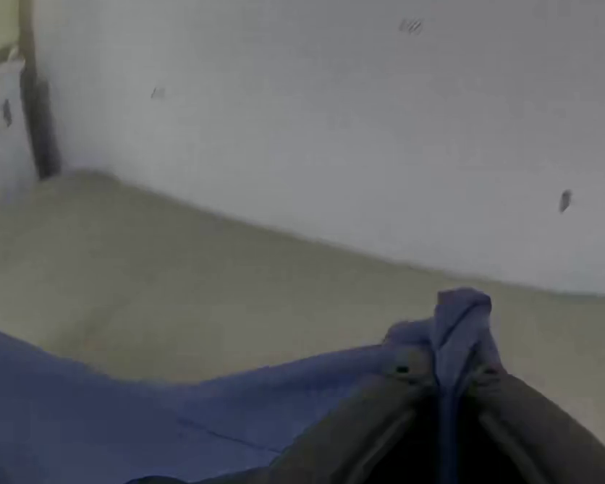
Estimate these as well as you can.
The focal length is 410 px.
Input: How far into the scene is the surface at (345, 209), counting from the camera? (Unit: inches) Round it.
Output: roughly 35 in
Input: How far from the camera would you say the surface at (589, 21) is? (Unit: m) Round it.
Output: roughly 0.48 m
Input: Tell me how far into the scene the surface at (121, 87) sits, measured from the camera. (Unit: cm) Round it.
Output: roughly 105 cm
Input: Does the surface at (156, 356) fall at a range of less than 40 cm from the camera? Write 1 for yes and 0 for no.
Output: 0
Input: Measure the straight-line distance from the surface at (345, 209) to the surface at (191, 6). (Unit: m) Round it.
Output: roughly 0.57 m
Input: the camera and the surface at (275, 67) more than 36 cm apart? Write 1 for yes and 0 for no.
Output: 1
